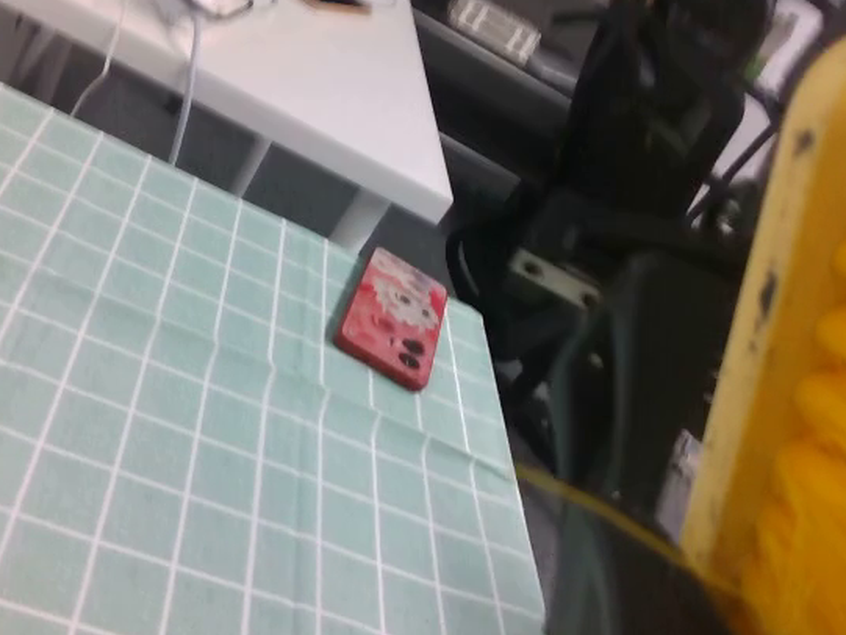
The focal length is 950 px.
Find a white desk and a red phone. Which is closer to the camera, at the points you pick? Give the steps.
White desk: pixel (324, 63), depth ≈ 110.5 cm
Red phone: pixel (393, 318), depth ≈ 71.9 cm
Comparison: 71.9 < 110.5
Answer: red phone
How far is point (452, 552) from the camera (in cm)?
56.7
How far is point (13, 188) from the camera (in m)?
0.61
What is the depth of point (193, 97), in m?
0.93
